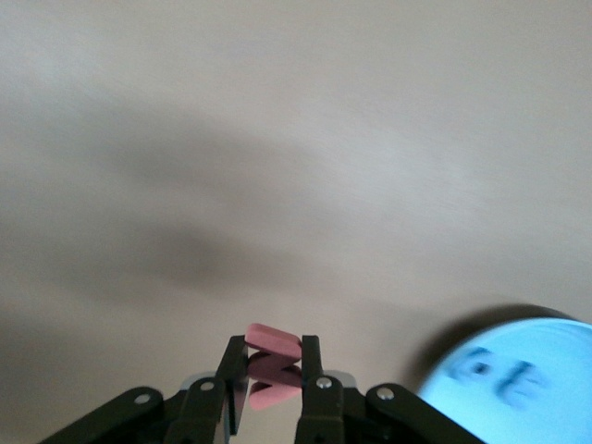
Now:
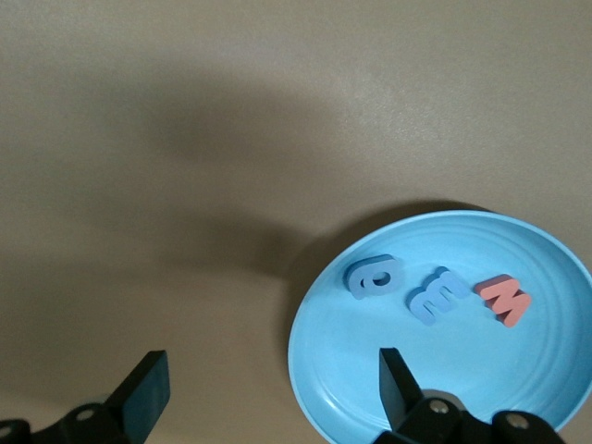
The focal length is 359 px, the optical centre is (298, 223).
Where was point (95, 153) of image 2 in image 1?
[257, 270]
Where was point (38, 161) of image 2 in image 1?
[208, 276]
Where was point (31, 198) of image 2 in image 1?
[197, 305]
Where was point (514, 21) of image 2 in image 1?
[579, 181]
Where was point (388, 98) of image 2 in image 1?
[489, 231]
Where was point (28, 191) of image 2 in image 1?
[195, 300]
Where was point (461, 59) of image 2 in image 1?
[541, 205]
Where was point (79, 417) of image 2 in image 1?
on the gripper
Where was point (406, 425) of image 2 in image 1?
on the gripper
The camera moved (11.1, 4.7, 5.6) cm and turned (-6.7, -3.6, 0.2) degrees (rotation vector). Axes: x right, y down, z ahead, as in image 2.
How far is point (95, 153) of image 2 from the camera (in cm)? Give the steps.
Match in image 1: (257, 270)
Lens distortion: small
With the camera's turn undone = (257, 270) rotated by (6.7, 3.6, -0.2) degrees = (280, 228)
Disparity in x = 280 − 95 = 185 px
Pixels from centre = 280 − 298 = -18 px
Depth = (focal length × move right − pixels from centre × move ahead) / disparity = (359 × 11.1 − (-18) × 5.6) / 185 = (3984.9 − (-100.8)) / 185 = 4085.7 / 185 = 22.1 cm
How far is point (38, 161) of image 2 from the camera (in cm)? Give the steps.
Match in image 1: (208, 276)
Lens distortion: small
With the camera's turn undone = (208, 276) rotated by (6.7, 3.6, -0.2) degrees = (233, 233)
Disparity in x = 233 − 38 = 195 px
Pixels from centre = 233 − 298 = -65 px
Depth = (focal length × move right − pixels from centre × move ahead) / disparity = (359 × 11.1 − (-65) × 5.6) / 195 = (3984.9 − (-364)) / 195 = 4348.9 / 195 = 22.3 cm
